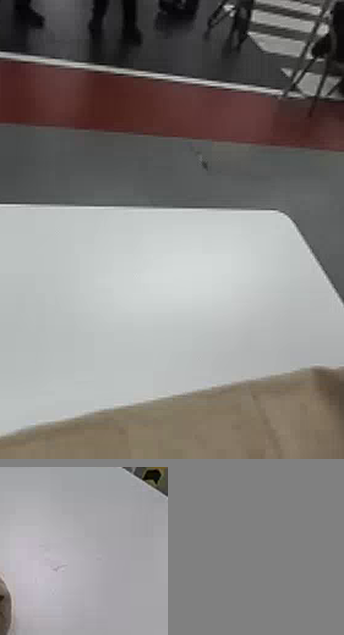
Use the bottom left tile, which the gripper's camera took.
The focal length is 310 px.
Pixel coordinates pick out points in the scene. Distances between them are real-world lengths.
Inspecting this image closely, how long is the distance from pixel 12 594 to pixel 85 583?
73mm

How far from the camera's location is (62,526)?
36.2cm

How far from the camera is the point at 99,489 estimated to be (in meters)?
0.489

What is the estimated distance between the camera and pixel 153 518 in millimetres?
462

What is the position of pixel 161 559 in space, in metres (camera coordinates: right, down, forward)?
(0.088, 0.011, 0.373)

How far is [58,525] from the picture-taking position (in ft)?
1.186

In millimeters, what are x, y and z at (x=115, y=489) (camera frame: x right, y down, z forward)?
(48, -97, 509)

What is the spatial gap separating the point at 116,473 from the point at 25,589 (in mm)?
374

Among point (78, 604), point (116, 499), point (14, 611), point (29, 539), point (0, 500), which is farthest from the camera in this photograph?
point (116, 499)

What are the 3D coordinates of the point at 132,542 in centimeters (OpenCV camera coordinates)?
(5.7, -1.0, 38.6)

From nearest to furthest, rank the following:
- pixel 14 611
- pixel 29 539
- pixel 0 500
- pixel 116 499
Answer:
pixel 14 611 < pixel 29 539 < pixel 0 500 < pixel 116 499

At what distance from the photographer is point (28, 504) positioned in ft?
1.242

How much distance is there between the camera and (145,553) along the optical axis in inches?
14.73

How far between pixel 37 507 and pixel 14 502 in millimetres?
28

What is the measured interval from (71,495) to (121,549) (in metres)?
0.125

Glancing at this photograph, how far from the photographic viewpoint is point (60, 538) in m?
0.342

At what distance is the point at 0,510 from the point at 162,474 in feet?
7.626

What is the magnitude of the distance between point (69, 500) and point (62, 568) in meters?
0.149

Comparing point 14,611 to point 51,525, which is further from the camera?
point 51,525

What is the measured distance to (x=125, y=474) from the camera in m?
0.582

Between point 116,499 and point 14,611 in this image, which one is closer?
point 14,611

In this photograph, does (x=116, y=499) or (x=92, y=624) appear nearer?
(x=92, y=624)

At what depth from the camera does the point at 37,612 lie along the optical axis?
24.2 cm
